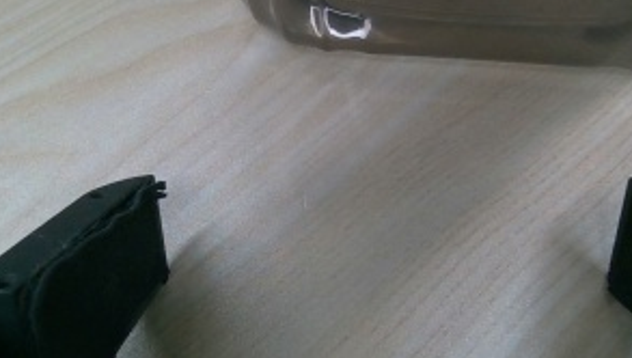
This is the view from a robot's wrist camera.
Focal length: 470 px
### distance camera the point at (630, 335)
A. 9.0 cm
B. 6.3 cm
A. 9.0 cm

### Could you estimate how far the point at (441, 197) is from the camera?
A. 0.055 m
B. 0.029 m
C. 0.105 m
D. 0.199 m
C. 0.105 m

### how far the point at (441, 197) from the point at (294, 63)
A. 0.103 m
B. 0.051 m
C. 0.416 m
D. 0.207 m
B. 0.051 m

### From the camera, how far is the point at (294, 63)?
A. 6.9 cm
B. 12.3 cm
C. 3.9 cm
B. 12.3 cm

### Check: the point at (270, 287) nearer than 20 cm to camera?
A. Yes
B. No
A. Yes

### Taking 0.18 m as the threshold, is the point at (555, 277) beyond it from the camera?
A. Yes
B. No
B. No

